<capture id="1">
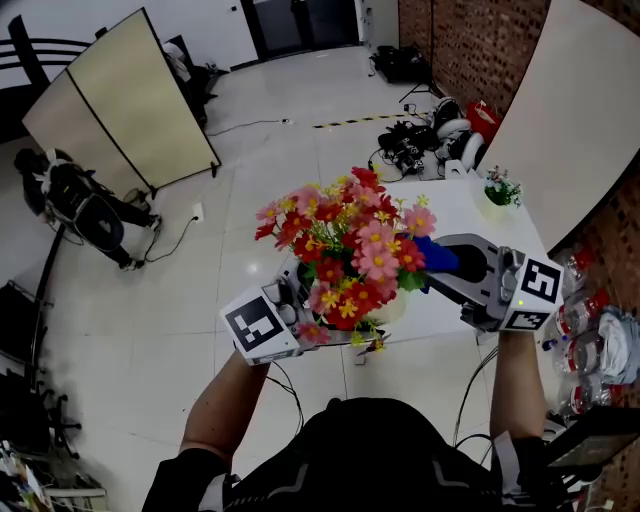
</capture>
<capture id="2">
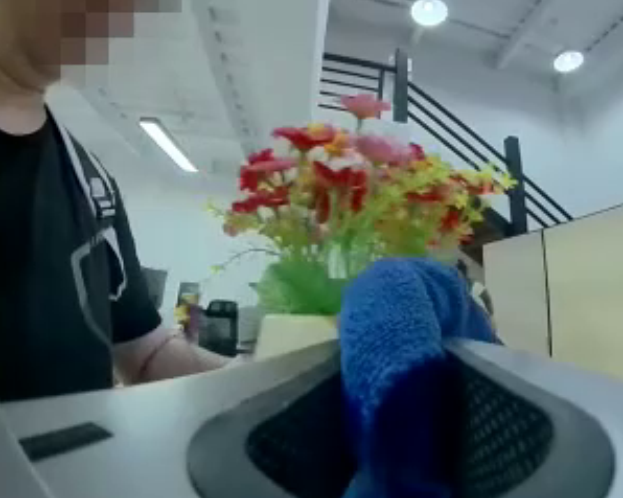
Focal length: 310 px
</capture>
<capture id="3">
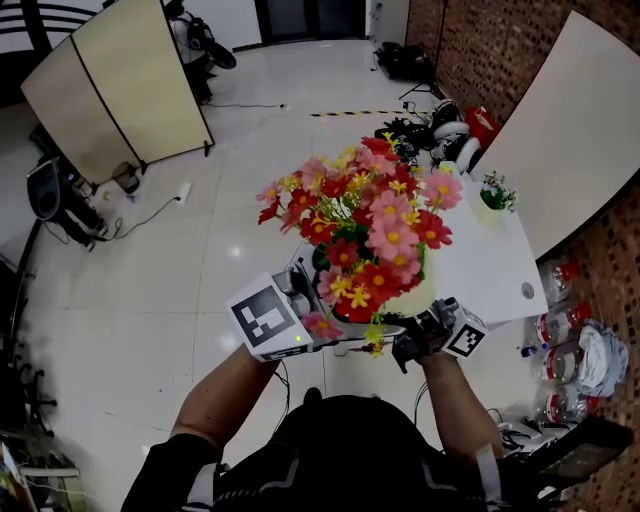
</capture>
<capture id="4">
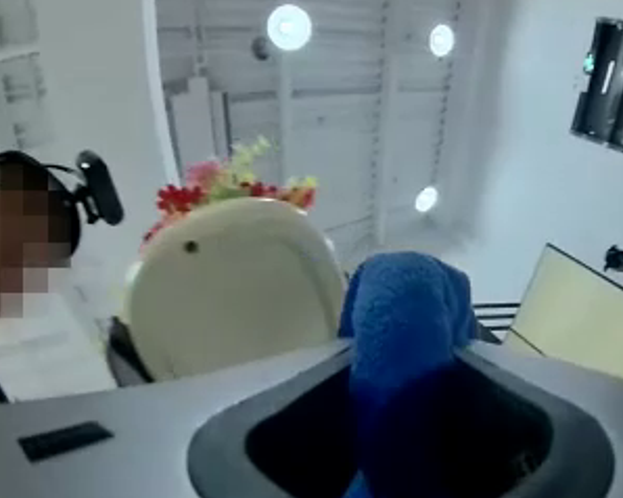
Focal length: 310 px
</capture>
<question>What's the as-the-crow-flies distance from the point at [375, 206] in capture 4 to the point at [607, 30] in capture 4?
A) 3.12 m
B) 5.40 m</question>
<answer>B) 5.40 m</answer>
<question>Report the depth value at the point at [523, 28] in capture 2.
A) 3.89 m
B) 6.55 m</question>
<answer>A) 3.89 m</answer>
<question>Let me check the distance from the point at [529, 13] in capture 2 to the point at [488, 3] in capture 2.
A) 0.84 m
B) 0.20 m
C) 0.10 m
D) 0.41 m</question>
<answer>A) 0.84 m</answer>
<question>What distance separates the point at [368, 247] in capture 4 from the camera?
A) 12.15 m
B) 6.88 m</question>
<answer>B) 6.88 m</answer>
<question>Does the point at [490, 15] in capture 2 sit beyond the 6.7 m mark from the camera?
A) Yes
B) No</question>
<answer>B) No</answer>
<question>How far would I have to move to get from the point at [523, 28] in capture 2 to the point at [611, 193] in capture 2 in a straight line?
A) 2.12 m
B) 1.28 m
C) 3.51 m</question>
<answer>C) 3.51 m</answer>
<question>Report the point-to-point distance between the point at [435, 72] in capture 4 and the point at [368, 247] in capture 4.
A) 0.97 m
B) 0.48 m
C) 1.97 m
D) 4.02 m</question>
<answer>D) 4.02 m</answer>
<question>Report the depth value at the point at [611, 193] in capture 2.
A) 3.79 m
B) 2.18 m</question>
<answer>A) 3.79 m</answer>
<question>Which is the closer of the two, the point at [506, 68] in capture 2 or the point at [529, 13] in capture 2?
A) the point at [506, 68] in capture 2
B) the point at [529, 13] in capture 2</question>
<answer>B) the point at [529, 13] in capture 2</answer>
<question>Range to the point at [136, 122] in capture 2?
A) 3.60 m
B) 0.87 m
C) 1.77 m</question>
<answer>A) 3.60 m</answer>
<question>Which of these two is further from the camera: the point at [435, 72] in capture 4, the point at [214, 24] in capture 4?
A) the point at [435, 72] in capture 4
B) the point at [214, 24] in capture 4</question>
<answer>A) the point at [435, 72] in capture 4</answer>
